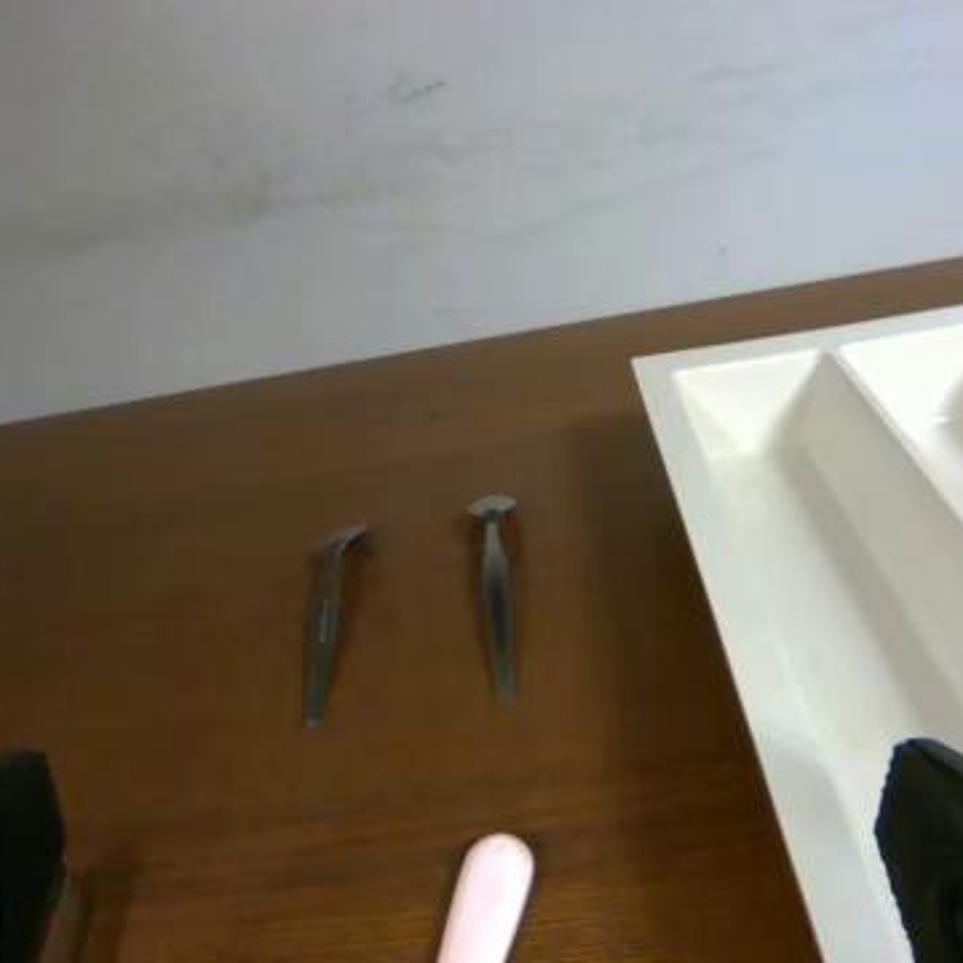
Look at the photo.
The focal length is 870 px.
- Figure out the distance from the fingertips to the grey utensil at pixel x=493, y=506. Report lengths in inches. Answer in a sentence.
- Distance from the claw tips to the grey utensil at pixel x=493, y=506 is estimated at 13 inches.
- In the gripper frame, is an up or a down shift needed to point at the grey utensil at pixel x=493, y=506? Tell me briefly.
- It's down.
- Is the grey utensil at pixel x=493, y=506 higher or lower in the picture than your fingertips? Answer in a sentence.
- In the picture, the grey utensil at pixel x=493, y=506 appears higher than the fingertips.
